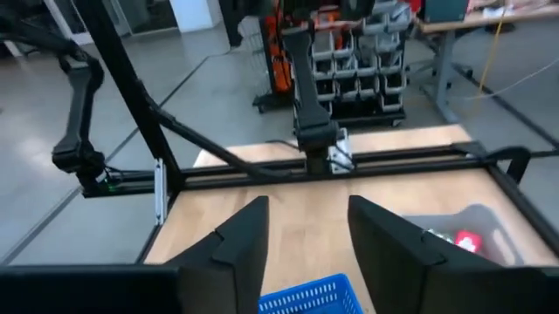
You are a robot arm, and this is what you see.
What distance separates the spot at pixel (x=281, y=297) from the camera? No need to be exact. Answer in a sentence. -> The camera is 41 centimetres from the spot at pixel (x=281, y=297).
Please estimate how far the spot at pixel (x=165, y=57) lies from the spot at pixel (x=281, y=297). No need to be exact. Answer in a sentence. -> I get 533 centimetres.
The spot at pixel (x=210, y=125) vs the spot at pixel (x=125, y=205), which is nearer the lens? Tell me briefly. -> The spot at pixel (x=125, y=205), by the look of it.
Can you tell how far the spot at pixel (x=123, y=219) is from the camera? No need to be exact. Tell me briefly. -> Somewhere near 192 centimetres.
What's the z-distance of the spot at pixel (x=322, y=19) from the camera? No need to be exact. Tell me briefly. -> Roughly 199 centimetres from the viewpoint.
From where the camera stands, is the spot at pixel (x=281, y=177) or the spot at pixel (x=165, y=57) closer? Answer in a sentence. -> The spot at pixel (x=281, y=177) is closer.
